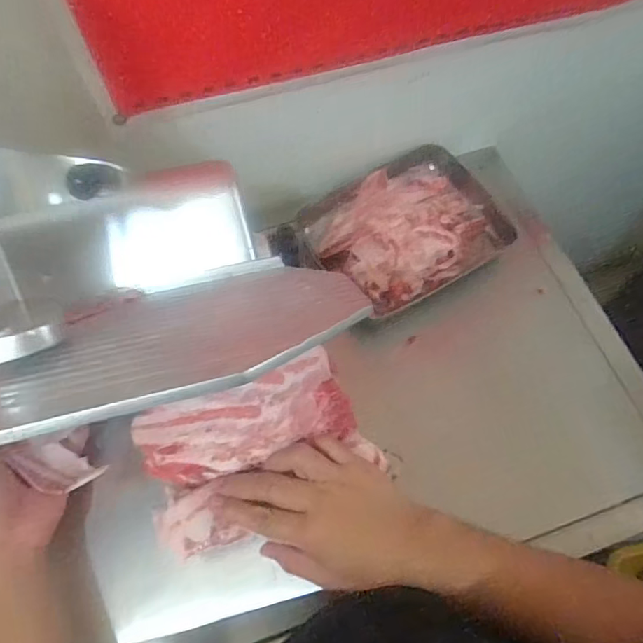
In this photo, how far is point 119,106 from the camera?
653 millimetres

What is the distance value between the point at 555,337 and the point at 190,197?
0.600 meters

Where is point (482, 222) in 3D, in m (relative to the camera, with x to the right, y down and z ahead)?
(0.268, -0.165, 0.879)

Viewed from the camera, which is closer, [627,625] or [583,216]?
[627,625]

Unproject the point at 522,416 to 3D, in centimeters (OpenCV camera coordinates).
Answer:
(34.4, 16.3, 90.3)

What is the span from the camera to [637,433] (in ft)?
2.423

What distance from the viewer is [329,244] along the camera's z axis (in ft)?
2.866

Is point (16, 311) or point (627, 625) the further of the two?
point (16, 311)

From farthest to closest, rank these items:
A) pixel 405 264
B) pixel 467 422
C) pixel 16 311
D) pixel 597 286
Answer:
pixel 597 286, pixel 467 422, pixel 405 264, pixel 16 311

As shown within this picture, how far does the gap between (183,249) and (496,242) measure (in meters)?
0.546

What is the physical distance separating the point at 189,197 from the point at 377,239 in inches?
12.86

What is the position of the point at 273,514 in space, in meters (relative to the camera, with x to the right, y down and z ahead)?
(-0.038, 0.154, 0.421)

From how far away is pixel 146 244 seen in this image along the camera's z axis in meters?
0.558

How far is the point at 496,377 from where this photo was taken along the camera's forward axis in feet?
3.055

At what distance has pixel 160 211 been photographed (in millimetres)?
554

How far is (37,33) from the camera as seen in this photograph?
564 millimetres

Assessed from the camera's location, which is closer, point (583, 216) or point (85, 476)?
point (85, 476)

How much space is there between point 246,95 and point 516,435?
0.703 metres

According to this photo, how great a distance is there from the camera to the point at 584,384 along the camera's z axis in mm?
800

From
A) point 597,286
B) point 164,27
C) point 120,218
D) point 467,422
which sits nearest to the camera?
point 120,218

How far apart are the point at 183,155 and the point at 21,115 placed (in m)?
0.201

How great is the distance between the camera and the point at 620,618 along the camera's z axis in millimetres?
381

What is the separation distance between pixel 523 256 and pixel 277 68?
0.475 meters
